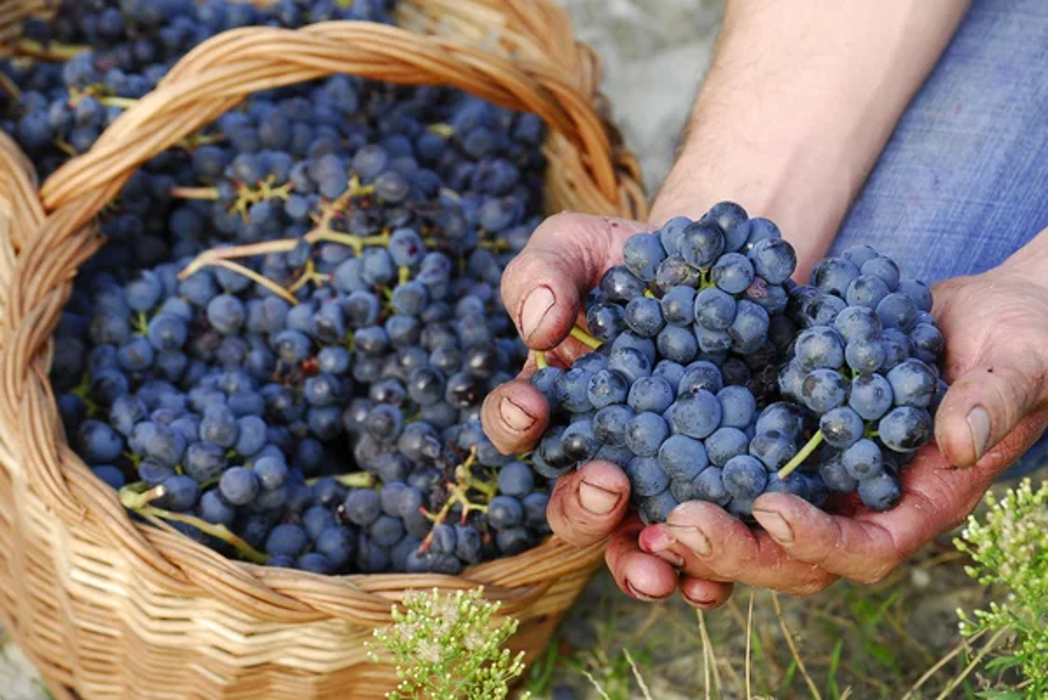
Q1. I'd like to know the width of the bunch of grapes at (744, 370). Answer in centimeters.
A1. 12.3 centimeters

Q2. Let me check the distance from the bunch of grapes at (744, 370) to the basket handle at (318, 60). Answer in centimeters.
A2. 22.5 centimeters

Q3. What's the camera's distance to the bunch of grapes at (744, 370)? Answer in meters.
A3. 0.567 meters

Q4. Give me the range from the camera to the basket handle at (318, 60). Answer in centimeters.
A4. 69.1 centimeters

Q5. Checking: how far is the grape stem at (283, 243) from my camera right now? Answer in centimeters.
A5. 74.9 centimeters

